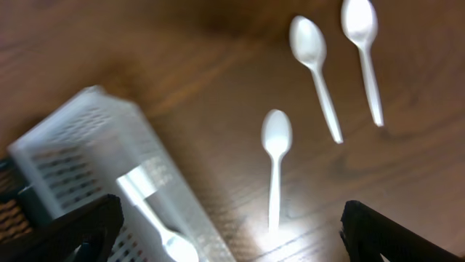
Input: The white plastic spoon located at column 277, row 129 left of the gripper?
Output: nope
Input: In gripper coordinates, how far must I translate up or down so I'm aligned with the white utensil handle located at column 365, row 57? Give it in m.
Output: up: 0.030 m
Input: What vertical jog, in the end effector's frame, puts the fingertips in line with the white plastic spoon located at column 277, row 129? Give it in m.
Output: down: 0.061 m
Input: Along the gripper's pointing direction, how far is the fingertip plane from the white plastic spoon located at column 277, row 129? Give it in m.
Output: 0.219 m
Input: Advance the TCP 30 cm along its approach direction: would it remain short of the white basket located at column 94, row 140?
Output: nope
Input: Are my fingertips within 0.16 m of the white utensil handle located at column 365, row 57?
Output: nope
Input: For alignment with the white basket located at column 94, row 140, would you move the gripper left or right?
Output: left
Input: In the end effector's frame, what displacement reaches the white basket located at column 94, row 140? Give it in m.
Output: left: 0.200 m, down: 0.086 m, forward: 0.232 m
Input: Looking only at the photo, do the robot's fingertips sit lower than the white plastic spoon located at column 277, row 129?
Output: yep
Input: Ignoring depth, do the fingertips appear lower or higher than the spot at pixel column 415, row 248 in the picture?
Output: higher
